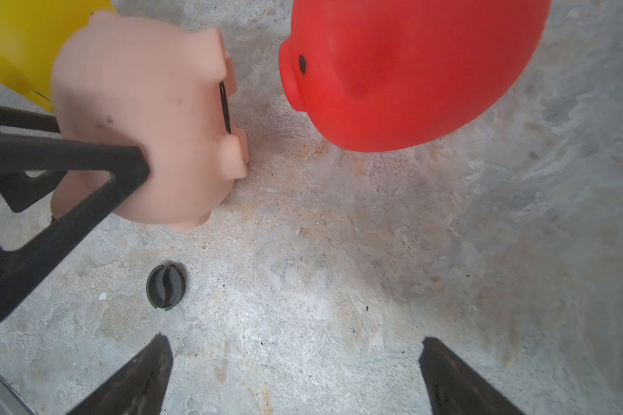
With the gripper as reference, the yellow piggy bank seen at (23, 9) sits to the left.
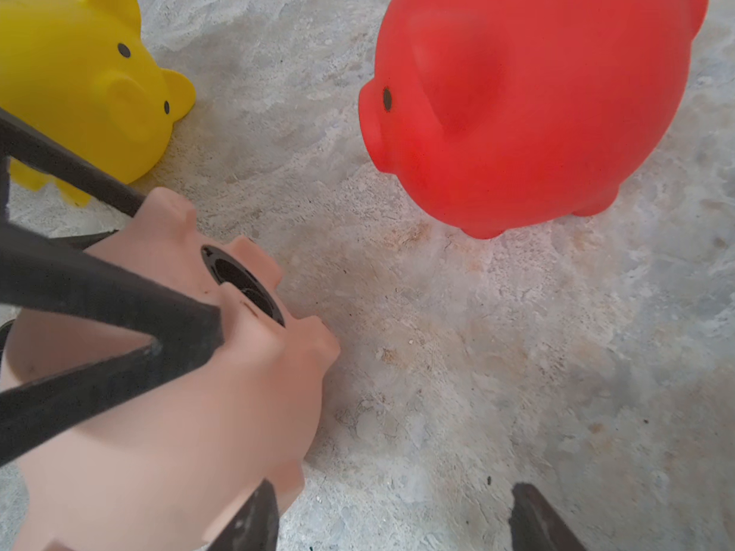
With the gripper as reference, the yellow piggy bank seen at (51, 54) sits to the left.
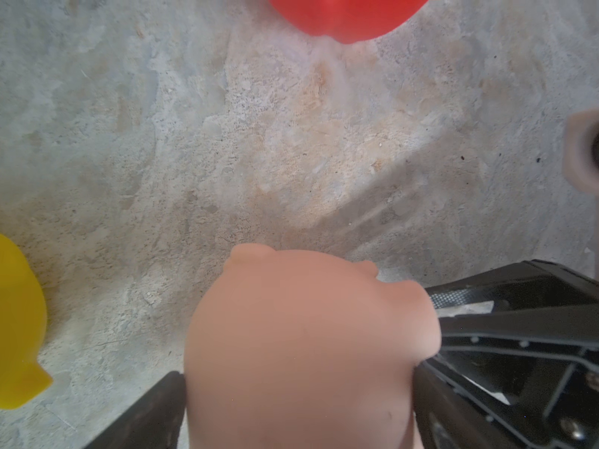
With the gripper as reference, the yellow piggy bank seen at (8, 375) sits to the left.
